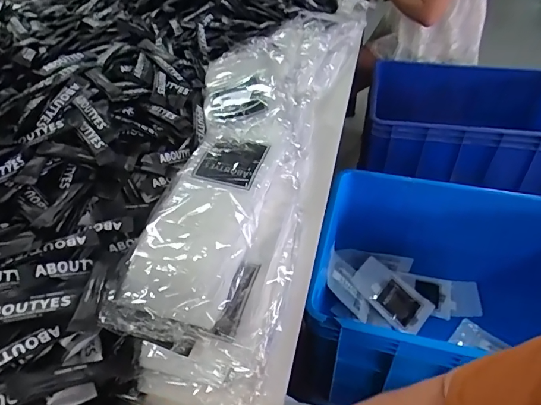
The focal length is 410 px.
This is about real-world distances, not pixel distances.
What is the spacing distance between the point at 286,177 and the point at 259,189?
107 mm

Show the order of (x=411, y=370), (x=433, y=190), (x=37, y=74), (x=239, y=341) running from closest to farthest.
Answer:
1. (x=239, y=341)
2. (x=37, y=74)
3. (x=411, y=370)
4. (x=433, y=190)

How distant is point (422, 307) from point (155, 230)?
0.775 metres

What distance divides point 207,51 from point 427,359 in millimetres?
722

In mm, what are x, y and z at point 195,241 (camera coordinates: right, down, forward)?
(-86, 46, 471)

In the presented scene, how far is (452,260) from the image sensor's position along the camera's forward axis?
1.039 meters

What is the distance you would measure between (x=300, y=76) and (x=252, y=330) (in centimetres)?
62.6

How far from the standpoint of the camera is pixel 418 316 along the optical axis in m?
1.004

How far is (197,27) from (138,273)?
0.637 metres

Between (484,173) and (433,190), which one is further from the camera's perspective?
(484,173)

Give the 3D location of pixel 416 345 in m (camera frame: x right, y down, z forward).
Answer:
(0.231, 0.227, 0.646)

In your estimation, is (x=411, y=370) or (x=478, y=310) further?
(x=478, y=310)

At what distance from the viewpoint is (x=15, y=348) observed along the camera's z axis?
399 mm

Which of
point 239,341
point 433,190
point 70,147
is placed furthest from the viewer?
point 433,190

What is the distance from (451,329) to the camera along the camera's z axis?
0.993 metres

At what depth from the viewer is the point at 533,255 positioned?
0.966 metres

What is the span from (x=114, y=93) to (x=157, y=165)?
0.137 metres

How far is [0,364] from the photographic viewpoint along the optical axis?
0.389 m

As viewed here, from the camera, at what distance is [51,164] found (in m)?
0.532

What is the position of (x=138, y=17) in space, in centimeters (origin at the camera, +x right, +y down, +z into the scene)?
(-28.7, -40.3, 89.0)

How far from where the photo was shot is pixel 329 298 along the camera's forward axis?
0.976 meters

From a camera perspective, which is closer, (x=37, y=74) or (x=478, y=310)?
(x=37, y=74)

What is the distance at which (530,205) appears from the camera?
88.4 cm
